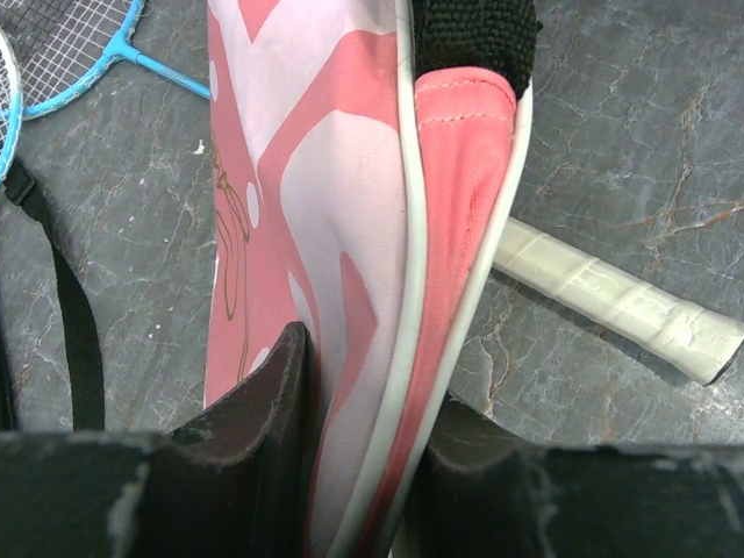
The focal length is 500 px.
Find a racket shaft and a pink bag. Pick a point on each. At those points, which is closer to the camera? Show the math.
Racket shaft: pixel (695, 337), depth ~ 20.8 cm
Pink bag: pixel (371, 156), depth ~ 8.5 cm
Compare the depths: 8.5 < 20.8
Closer: pink bag
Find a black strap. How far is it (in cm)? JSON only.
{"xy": [83, 353], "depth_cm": 31.5}
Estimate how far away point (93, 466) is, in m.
0.032
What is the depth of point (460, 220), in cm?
7.6
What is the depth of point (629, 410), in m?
0.234
